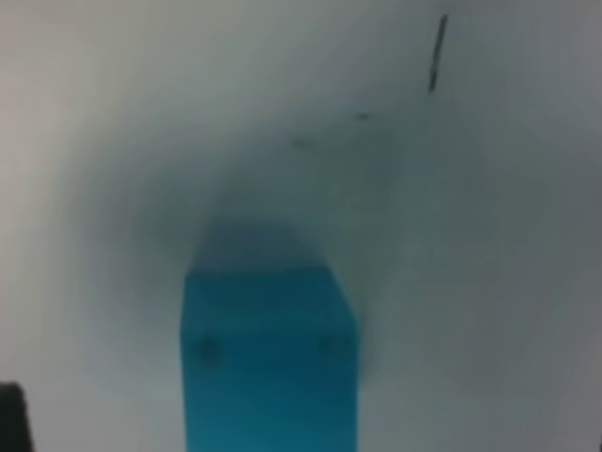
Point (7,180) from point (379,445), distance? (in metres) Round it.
0.12 metres

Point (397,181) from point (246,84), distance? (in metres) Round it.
0.05 metres

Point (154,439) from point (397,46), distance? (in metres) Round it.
0.12 metres

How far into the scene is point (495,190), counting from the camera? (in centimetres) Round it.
20 centimetres

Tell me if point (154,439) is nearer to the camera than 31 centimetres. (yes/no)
yes

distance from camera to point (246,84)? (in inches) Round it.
7 inches

